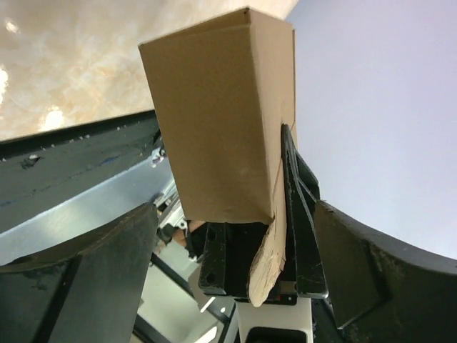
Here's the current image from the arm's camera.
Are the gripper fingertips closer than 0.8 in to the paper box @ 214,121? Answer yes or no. No.
